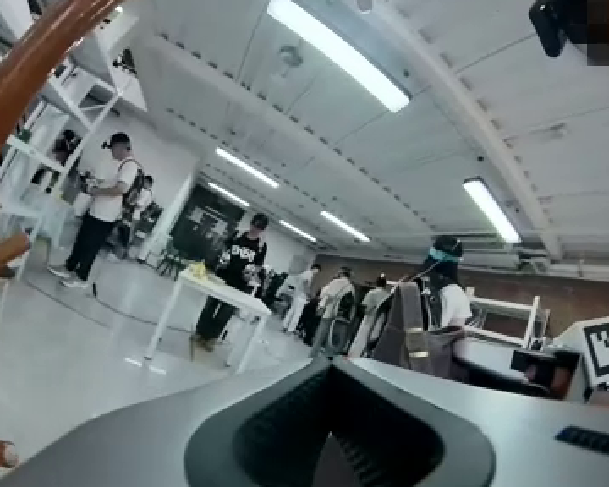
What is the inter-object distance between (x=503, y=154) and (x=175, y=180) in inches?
201.40

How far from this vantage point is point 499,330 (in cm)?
311.4

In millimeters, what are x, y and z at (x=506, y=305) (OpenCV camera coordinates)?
(2686, 865, 2813)

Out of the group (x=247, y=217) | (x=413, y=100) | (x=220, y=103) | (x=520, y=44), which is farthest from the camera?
(x=247, y=217)

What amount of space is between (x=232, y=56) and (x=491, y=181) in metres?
3.205

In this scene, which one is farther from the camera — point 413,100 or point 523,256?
point 523,256

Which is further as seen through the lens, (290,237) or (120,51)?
(290,237)

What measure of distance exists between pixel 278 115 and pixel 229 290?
218.2cm

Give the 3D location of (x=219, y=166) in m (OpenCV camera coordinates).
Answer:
(-1.634, -1.447, 4.641)

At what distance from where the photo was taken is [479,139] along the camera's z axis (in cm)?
174.5

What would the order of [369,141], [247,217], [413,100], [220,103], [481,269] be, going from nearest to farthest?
1. [413,100]
2. [369,141]
3. [220,103]
4. [481,269]
5. [247,217]

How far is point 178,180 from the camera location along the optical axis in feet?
15.231

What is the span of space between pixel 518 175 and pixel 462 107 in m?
1.032

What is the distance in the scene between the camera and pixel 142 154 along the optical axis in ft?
14.314

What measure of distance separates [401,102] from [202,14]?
212.1cm

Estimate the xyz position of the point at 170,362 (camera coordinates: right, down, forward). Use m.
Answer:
(-1.172, 1.037, 2.010)

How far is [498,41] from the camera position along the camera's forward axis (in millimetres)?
1109

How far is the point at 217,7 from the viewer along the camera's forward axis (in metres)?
1.772

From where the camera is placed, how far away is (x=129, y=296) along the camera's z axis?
294.3 centimetres

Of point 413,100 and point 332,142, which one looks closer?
point 413,100

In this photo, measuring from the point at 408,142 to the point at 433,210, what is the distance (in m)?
1.529

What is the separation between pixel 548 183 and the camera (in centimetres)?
191.9

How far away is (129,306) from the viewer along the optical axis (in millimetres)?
2644
